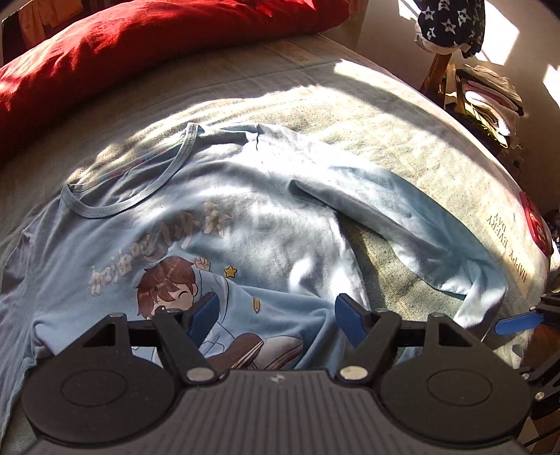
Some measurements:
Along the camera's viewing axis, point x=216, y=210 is 0.252 m out.
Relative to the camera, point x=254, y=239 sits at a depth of 0.241 m.
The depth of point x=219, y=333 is 0.192 m.
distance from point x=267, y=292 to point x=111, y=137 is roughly 0.331 m
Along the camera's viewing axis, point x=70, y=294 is 0.201 m out.
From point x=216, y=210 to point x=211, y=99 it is 0.227 m.
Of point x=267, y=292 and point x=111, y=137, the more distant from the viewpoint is point x=111, y=137.
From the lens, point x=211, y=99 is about 0.365 m away.
